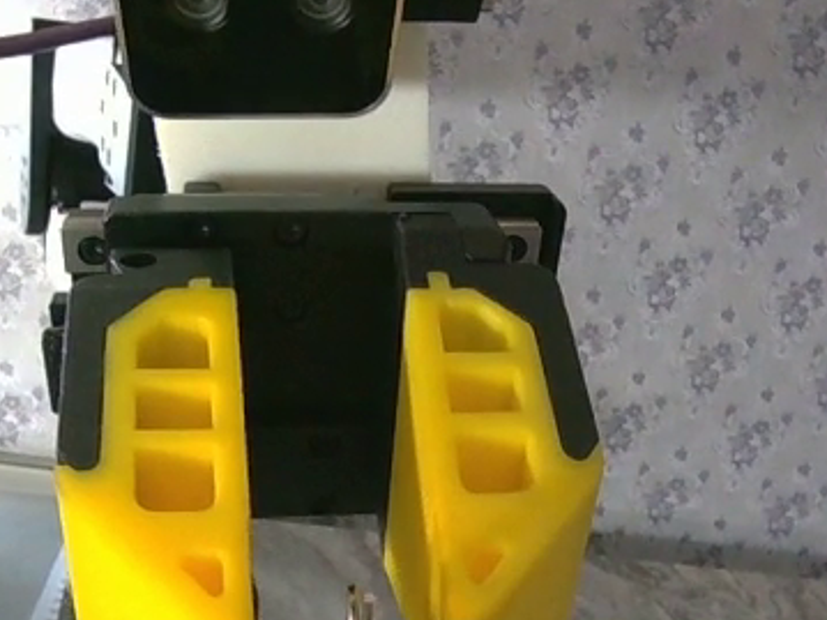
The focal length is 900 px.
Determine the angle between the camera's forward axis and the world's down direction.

73°

